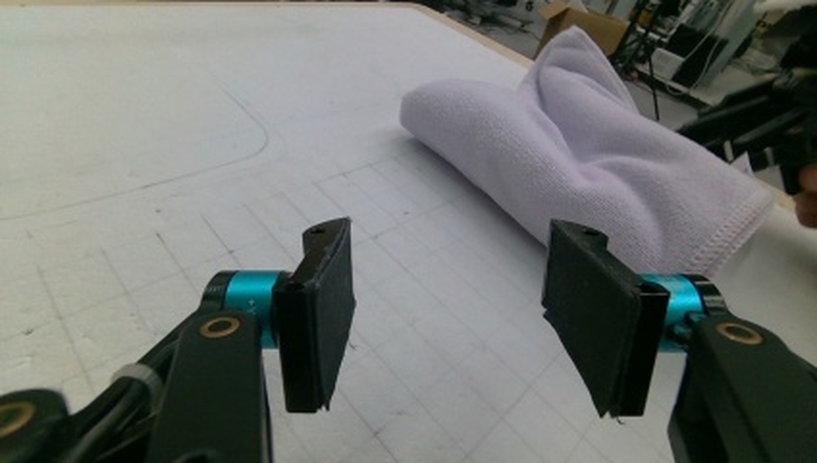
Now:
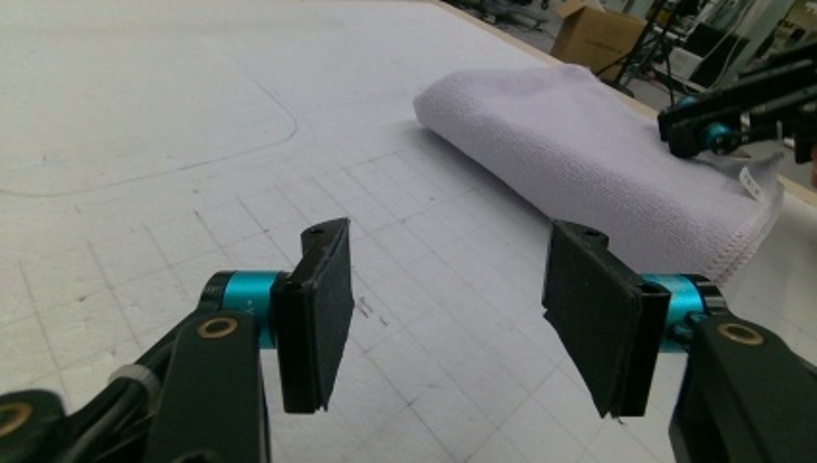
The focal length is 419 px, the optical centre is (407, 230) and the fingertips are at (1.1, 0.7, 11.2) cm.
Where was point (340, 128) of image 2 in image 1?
[313, 140]
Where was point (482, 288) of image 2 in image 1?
[455, 307]
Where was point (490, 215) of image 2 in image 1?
[466, 228]
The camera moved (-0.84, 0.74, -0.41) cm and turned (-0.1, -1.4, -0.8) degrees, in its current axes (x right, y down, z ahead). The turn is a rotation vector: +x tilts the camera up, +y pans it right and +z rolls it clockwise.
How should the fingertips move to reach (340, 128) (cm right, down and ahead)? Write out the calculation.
In image 1: (313, 140)
Lens distortion: small
Corrected for the turn = (313, 140) rotated by (0.1, 1.4, 0.8) degrees = (325, 138)
Shift in x = 325 - 340 = -15 px
Pixels from centre = 325 - 407 = -82 px
Depth = (focal length * move right - pixels from centre * move ahead) / shift = (419 * (-0.84) - (-82) * (-0.41)) / (-15) = (-351.96 - 33.62) / (-15) = -385.58 / (-15) = 25.7 cm
Right of the camera = (x - centre x) * depth / focal length = (340 - 407) * 25.7 / 419 = -4.1 cm
Down from the camera = (y - centre y) * depth / focal length = (128 - 230) * 25.7 / 419 = -6.3 cm
Offset = (right, down, depth) - fingertips = (-4.1, -6.3, 25.7) - (1.1, 0.7, 11.2) = (-5.2, -7.0, 14.5) cm
Between the fingers? no
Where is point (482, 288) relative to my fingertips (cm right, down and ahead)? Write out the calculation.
In image 1: (455, 307)
Lens distortion: small
Corrected for the turn = (455, 307) rotated by (0.1, 1.4, 0.8) degrees = (464, 307)
Shift in y = 307 - 288 = 19 px
Pixels from centre = 307 - 230 = 77 px
Depth = (focal length * move down - pixels from centre * move ahead) / shift = (419 * 0.74 - 77 * (-0.41)) / 19 = (310.06 - (-31.57)) / 19 = 341.63 / 19 = 18.0 cm
Right of the camera = (x - centre x) * depth / focal length = (482 - 407) * 18.0 / 419 = 3.2 cm
Down from the camera = (y - centre y) * depth / focal length = (288 - 230) * 18.0 / 419 = 2.5 cm
Offset = (right, down, depth) - fingertips = (3.2, 2.5, 18.0) - (1.1, 0.7, 11.2) = (2.1, 1.8, 6.8) cm
Between the fingers? no
